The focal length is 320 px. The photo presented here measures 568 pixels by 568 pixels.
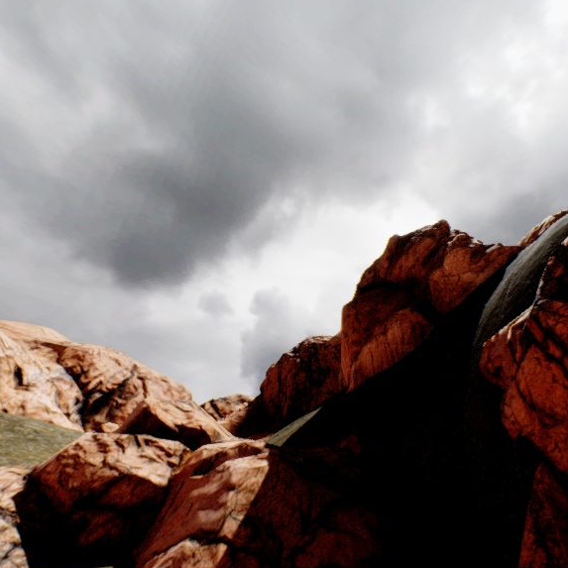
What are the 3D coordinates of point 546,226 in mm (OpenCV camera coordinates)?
(11910, -2562, 14655)

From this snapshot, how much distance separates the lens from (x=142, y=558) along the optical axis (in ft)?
33.5

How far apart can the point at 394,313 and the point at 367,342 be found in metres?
2.44

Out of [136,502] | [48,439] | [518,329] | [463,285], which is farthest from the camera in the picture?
[48,439]

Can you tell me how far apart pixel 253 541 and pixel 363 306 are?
1577cm

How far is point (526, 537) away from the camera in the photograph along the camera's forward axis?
5.24 m

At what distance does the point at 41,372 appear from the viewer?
151 ft

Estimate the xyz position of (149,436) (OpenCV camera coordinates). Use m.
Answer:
(-7.28, 8.28, 16.75)

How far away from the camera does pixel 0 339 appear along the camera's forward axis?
3879 cm

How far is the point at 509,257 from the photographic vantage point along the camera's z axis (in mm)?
14569

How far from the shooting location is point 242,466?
10.9 metres

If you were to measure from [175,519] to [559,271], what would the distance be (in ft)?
41.9

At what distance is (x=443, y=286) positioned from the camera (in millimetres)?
17379

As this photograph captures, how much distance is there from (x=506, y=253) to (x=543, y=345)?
10749 mm

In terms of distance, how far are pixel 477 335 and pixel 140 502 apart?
14233 millimetres

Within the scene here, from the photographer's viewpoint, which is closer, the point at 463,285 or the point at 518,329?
the point at 518,329

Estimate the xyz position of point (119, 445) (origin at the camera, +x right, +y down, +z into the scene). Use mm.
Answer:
(-7764, 7659, 14609)

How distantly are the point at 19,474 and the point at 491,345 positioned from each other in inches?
769

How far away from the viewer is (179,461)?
589 inches

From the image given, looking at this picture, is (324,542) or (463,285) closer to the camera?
(324,542)

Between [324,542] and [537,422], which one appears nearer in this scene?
[537,422]

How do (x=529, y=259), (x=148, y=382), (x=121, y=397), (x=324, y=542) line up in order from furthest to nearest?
(x=148, y=382) → (x=121, y=397) → (x=529, y=259) → (x=324, y=542)

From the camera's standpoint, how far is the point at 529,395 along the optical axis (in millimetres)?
6021
